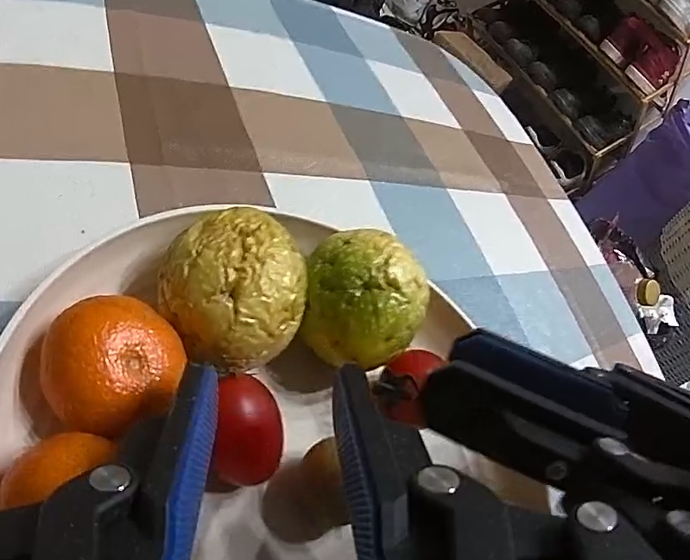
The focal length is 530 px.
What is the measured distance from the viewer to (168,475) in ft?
0.254

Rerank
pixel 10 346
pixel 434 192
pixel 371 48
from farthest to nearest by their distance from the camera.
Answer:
1. pixel 371 48
2. pixel 434 192
3. pixel 10 346

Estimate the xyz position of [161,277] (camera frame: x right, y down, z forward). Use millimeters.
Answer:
(-62, 0, 174)

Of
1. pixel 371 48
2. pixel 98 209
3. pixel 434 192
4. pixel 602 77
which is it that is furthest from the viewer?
pixel 602 77

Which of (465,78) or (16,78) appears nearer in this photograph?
(16,78)

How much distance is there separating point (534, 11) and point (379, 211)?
1.881m

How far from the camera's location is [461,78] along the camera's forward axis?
0.538 meters

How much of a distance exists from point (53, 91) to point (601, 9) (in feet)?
6.088

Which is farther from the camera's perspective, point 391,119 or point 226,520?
point 391,119

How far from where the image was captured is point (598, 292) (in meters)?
0.431

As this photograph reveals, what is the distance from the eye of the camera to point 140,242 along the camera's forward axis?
0.608ft

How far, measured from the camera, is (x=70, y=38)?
262 millimetres

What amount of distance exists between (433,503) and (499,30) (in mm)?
2037

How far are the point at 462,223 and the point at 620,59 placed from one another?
149.5 centimetres

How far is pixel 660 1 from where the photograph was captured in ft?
4.142

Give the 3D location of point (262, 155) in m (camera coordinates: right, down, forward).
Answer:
(-0.046, -0.070, 0.291)

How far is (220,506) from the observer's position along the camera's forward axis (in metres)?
0.171

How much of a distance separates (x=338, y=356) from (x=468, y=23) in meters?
2.009

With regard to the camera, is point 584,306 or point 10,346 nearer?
point 10,346

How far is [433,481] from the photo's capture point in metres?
0.080

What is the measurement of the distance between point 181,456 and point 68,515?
2.3 cm

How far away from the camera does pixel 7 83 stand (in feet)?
0.722

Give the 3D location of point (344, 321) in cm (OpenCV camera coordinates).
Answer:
(0.0, 1.5, 19.5)
